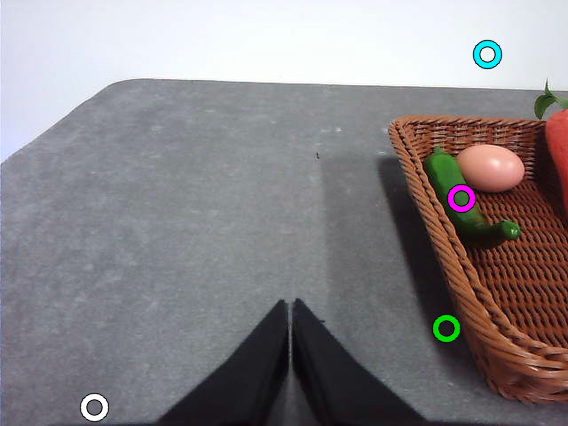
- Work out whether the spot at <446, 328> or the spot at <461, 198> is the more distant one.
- The spot at <461, 198>
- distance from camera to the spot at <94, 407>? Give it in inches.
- 8.7 inches
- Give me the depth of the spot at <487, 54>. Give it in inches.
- 28.3 inches
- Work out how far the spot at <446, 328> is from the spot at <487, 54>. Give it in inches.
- 24.7 inches
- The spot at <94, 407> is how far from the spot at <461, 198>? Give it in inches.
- 11.5 inches
